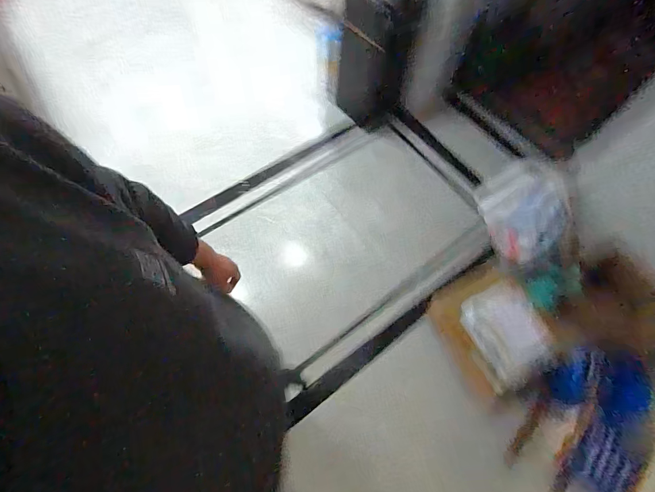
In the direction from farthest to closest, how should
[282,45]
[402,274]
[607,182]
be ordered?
[282,45]
[402,274]
[607,182]

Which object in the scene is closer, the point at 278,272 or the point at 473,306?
the point at 473,306

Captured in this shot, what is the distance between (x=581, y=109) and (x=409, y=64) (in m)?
0.870

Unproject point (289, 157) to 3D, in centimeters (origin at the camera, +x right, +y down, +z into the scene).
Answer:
(-22.1, -51.4, 197.6)

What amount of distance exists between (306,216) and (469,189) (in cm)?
88.3

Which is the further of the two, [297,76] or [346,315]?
[297,76]

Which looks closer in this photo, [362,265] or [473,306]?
[473,306]

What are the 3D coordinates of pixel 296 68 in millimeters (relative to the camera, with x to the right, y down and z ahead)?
(-189, -1068, 2057)

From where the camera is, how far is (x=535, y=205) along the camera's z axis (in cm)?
152.7

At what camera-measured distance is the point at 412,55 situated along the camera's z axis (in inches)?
73.89

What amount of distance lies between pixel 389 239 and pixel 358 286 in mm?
322

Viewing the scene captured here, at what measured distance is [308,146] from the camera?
1.997m

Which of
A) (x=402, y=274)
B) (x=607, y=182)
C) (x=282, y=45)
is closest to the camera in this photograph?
(x=607, y=182)

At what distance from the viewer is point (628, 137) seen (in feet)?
4.476

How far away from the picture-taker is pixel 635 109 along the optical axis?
138.9cm

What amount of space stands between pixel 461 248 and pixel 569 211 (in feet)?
1.542

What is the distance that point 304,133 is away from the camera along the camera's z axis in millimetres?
2228

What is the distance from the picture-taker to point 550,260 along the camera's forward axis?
1.459 m

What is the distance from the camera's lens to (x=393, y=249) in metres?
1.898

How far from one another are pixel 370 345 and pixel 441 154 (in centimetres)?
113.5

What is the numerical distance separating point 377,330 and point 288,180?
0.949 metres

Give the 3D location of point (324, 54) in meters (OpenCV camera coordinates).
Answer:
(-0.018, -1.106, 1.971)

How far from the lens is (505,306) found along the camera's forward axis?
1.483m
